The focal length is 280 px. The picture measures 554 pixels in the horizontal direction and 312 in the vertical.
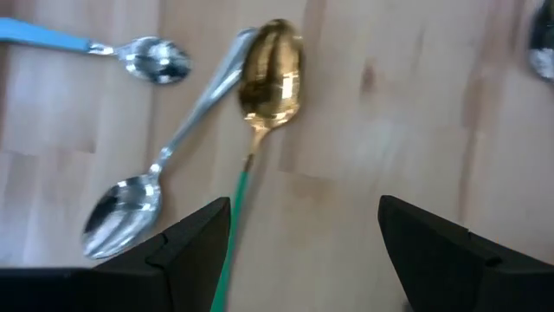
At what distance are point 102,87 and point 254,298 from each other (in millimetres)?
183

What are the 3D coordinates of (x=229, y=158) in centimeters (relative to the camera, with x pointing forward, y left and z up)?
(19.1, 3.4, 0.0)

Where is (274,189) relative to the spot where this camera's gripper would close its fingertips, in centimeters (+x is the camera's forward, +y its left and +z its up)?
(7.9, 1.3, -0.1)

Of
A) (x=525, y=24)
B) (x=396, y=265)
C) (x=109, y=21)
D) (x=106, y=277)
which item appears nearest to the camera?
(x=106, y=277)

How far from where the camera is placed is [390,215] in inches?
3.80

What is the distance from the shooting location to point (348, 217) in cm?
18.4

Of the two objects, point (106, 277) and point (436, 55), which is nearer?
point (106, 277)

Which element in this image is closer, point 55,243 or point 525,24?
point 525,24

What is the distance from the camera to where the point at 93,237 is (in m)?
0.177

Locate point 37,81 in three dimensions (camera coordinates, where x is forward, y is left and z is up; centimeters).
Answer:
(20.3, 17.7, 5.6)

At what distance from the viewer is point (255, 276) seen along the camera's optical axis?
0.626ft

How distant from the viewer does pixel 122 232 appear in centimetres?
18.0

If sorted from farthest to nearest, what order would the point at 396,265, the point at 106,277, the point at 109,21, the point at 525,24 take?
1. the point at 109,21
2. the point at 525,24
3. the point at 396,265
4. the point at 106,277

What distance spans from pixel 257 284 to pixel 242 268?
0.049 ft

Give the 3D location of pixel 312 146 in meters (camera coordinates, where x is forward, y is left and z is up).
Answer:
(0.185, -0.021, 0.008)

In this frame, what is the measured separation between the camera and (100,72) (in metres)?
0.198

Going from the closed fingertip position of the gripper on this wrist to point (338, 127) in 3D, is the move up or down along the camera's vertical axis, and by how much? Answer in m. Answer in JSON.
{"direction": "up", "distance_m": 0.039}

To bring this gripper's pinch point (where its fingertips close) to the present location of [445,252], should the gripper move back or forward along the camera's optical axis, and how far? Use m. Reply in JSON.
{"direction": "back", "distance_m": 0.040}

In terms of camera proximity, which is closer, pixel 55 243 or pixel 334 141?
pixel 334 141

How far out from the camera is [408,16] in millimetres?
177

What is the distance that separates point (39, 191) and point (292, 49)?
20.9cm

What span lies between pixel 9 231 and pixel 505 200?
34.8 cm

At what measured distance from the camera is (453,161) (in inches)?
6.94

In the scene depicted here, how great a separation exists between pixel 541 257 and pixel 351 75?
163 millimetres

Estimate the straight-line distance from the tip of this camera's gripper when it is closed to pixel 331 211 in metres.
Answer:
0.080

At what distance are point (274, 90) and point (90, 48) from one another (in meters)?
0.136

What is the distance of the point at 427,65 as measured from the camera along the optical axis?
0.579 ft
